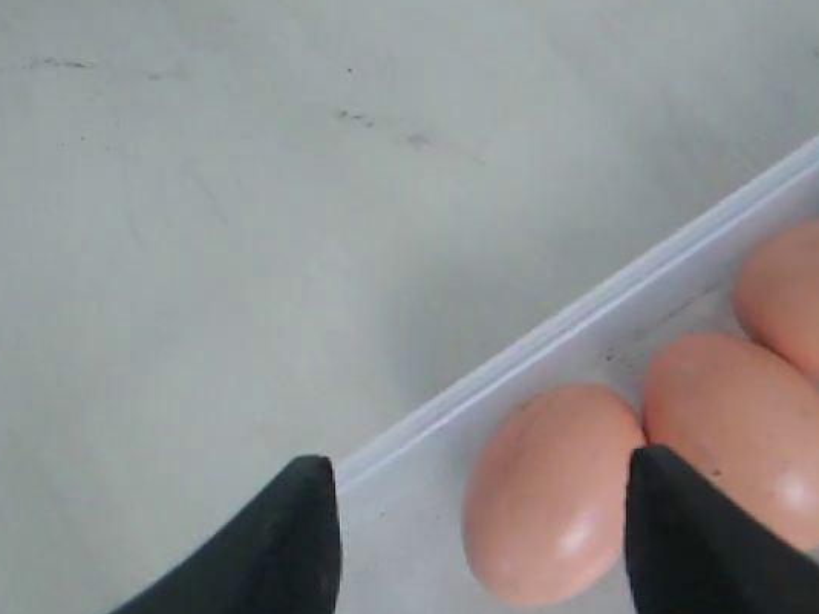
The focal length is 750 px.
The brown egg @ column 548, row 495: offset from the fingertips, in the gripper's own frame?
1.8 cm to the right, 3.3 cm down, 5.0 cm forward.

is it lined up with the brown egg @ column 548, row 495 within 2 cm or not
No.

